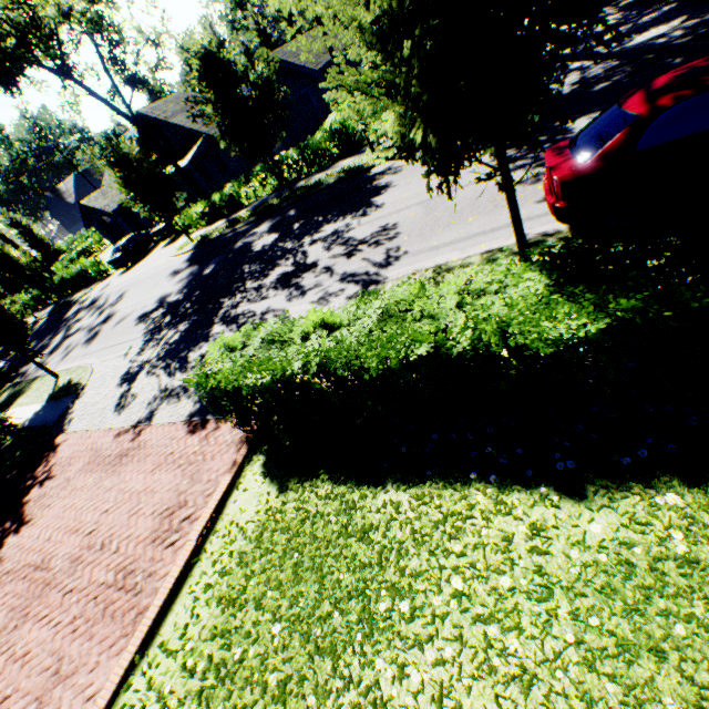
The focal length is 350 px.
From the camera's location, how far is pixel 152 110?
29328 mm

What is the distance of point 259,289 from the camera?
11789mm

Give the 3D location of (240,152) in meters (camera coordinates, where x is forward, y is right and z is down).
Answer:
(16.06, -5.15, -9.16)

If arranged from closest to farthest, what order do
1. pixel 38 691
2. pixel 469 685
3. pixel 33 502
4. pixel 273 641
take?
pixel 469 685
pixel 273 641
pixel 38 691
pixel 33 502

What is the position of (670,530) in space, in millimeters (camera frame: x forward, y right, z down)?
(3059, 2729, 1515)

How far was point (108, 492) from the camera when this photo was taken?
7605 mm

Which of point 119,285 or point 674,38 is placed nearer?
point 674,38

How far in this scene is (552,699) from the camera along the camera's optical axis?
2.63 metres

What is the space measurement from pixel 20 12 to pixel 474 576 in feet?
90.9

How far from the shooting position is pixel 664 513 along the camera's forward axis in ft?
10.2

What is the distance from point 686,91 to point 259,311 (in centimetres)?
961

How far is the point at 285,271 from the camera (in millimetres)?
11781

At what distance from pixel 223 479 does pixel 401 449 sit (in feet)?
11.2

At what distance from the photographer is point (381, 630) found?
3.39 m

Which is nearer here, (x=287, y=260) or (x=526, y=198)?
(x=526, y=198)

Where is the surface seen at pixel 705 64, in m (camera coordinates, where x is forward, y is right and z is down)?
(5.08, 5.02, -4.15)

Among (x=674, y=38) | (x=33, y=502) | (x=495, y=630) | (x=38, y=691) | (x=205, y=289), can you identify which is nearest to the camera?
(x=495, y=630)

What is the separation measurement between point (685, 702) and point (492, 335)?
291 centimetres

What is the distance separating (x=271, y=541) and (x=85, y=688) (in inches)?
109

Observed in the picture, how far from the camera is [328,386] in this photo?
496 cm

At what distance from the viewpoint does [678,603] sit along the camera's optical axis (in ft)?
8.79

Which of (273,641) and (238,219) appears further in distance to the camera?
(238,219)

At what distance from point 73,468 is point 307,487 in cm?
775
